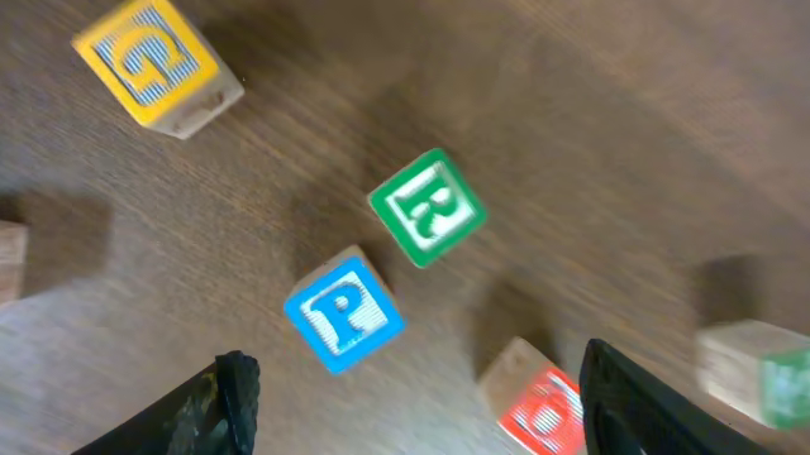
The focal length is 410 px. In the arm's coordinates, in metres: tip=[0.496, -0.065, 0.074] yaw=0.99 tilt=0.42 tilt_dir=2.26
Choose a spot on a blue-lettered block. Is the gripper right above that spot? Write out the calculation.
Blue-lettered block: pixel (347, 320)
Where the gripper would land: (385, 316)
Error right in the picture ~ -0.013 m
Error up in the picture ~ -0.002 m
Picture right, in the arm's axes = (cos(yaw), sin(yaw)) = (cos(0.99), sin(0.99)) = (0.549, 0.836)
Picture up, in the arm's axes = (-sin(yaw), cos(yaw)) = (-0.836, 0.549)
Move = error right * picture right + error up * picture up = -0.013 * (0.549, 0.836) + (-0.002) * (-0.836, 0.549) = (-0.005, -0.012) m
Goal = tip + move = (0.496, -0.065) + (-0.005, -0.012) = (0.491, -0.077) m
Length of the move = sqrt((-0.005)**2 + (-0.012)**2) = 0.013 m
Lined up (within 0.02 m)? 0.013 < 0.02, so yes
